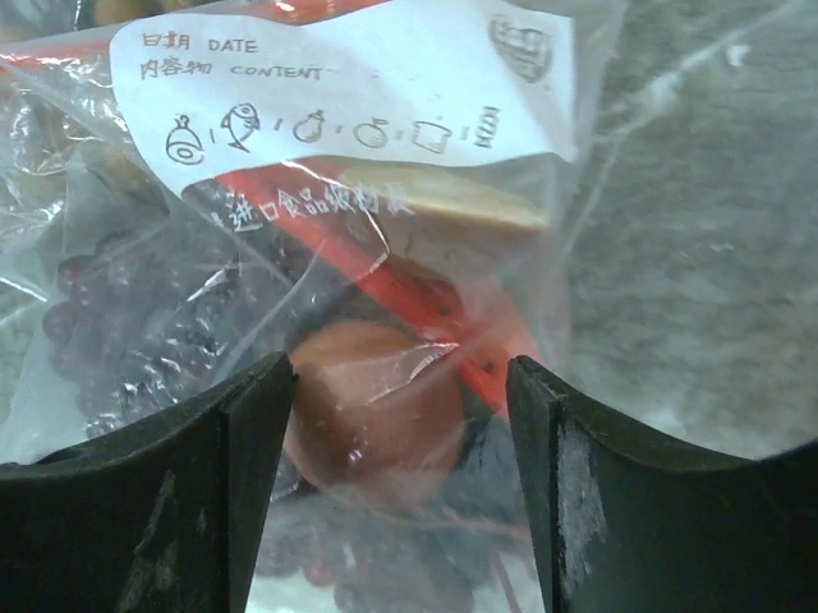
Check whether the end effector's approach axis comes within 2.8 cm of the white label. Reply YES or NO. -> NO
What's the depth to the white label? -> 12 cm
